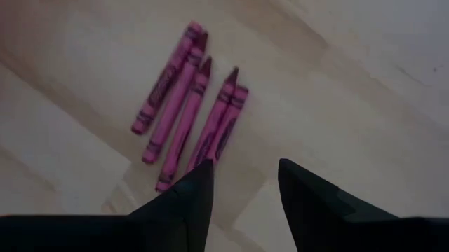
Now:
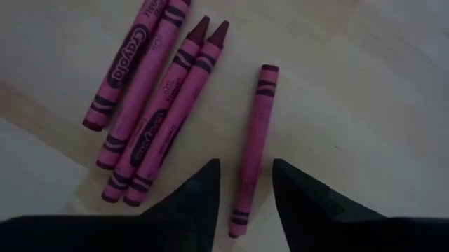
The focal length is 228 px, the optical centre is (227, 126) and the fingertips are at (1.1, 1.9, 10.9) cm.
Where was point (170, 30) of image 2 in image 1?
[191, 70]
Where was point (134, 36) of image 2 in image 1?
[166, 74]
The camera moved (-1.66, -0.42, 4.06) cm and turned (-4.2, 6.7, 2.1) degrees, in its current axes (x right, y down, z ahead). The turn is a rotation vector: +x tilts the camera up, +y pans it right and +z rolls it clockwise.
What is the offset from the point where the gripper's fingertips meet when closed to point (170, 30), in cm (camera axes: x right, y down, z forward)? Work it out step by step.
In image 1: (191, 70)
Lens distortion: small
With the camera's turn undone = (191, 70) rotated by (4.2, -6.7, -2.1) degrees = (159, 52)
Shift in y = 52 − 30 = 22 px
Pixels from centre = 52 − 126 = -74 px
Depth = (focal length × move down − pixels from centre × move ahead) / shift = (228 × (-0.42) − (-74) × 4.06) / 22 = (-95.76 − (-300.44)) / 22 = 204.68 / 22 = 9.3 cm
Right of the camera = (x − centre x) × depth / focal length = (170 − 227) × 9.3 / 228 = -2.3 cm
Down from the camera = (y − centre y) × depth / focal length = (30 − 126) × 9.3 / 228 = -3.9 cm
Offset = (right, down, depth) − fingertips = (-2.3, -3.9, 9.3) − (1.1, 1.9, 10.9) = (-3.4, -5.8, -1.6) cm
If I closed now, would that point be between the fingertips? no
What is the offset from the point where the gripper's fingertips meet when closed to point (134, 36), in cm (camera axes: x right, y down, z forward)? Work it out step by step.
In image 1: (166, 74)
Lens distortion: small
With the camera's turn undone = (166, 74) rotated by (4.2, -6.7, -2.1) degrees = (132, 57)
Shift in y = 57 − 36 = 21 px
Pixels from centre = 57 − 126 = -69 px
Depth = (focal length × move down − pixels from centre × move ahead) / shift = (228 × (-0.42) − (-69) × 4.06) / 21 = (-95.76 − (-280.14)) / 21 = 184.38 / 21 = 8.8 cm
Right of the camera = (x − centre x) × depth / focal length = (134 − 227) × 8.8 / 228 = -3.6 cm
Down from the camera = (y − centre y) × depth / focal length = (36 − 126) × 8.8 / 228 = -3.5 cm
Offset = (right, down, depth) − fingertips = (-3.6, -3.5, 8.8) − (1.1, 1.9, 10.9) = (-4.7, -5.4, -2.1) cm
If I closed now, would that point be between the fingertips? no
